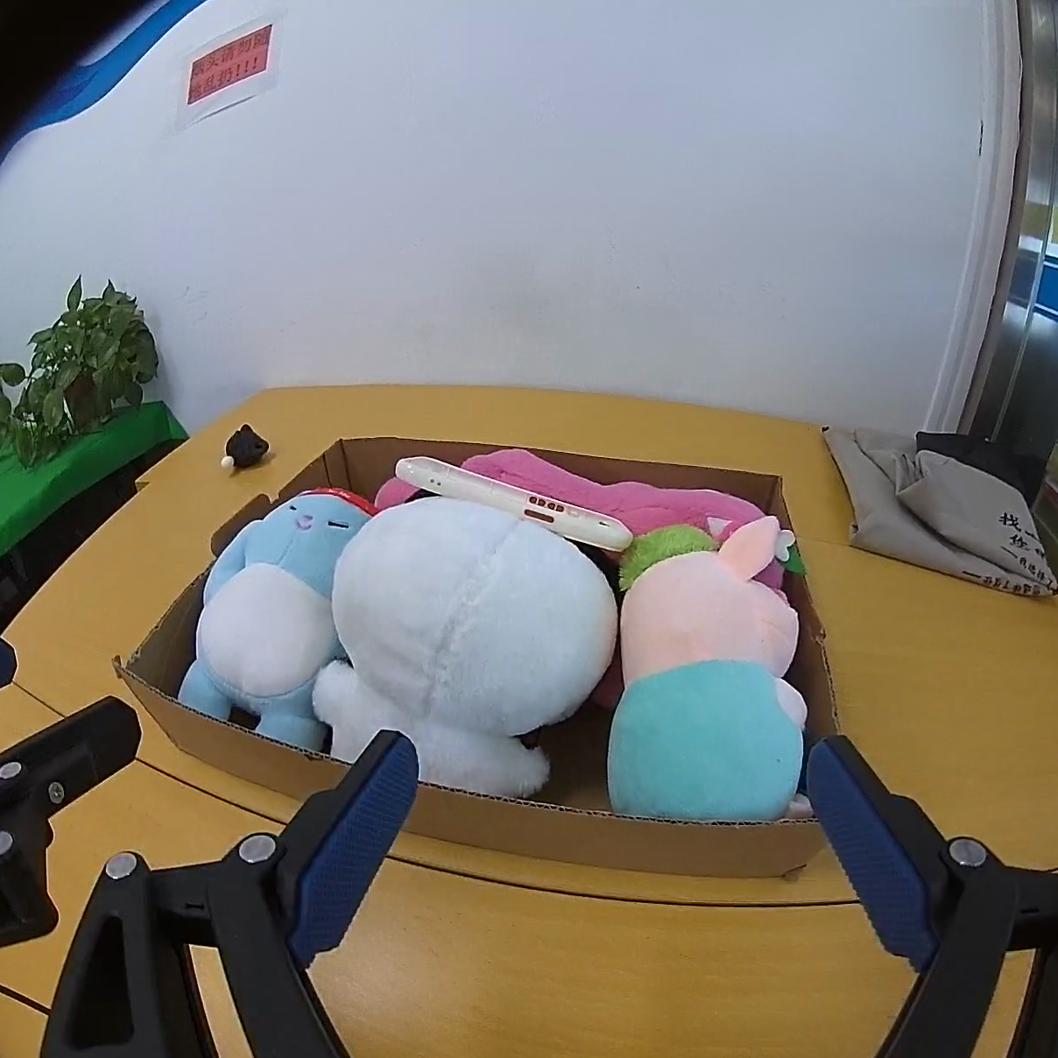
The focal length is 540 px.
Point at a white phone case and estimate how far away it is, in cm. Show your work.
Pixel: (511, 502)
Endpoints: (396, 464), (632, 542)
Apparent size = sqrt((632 - 396)**2 + (542 - 464)**2) = 249 px
True size ~ 15.1 cm
Depth = focal length * true size / apparent size = 540 * 15.1 / 249 = 32.7 cm
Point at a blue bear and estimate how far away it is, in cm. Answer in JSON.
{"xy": [264, 610], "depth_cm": 28.2}
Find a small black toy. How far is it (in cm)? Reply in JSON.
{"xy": [246, 444], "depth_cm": 61.0}
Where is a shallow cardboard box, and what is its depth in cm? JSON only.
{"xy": [607, 832], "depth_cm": 23.9}
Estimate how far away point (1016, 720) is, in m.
0.377
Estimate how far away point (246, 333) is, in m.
0.829
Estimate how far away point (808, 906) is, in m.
0.264
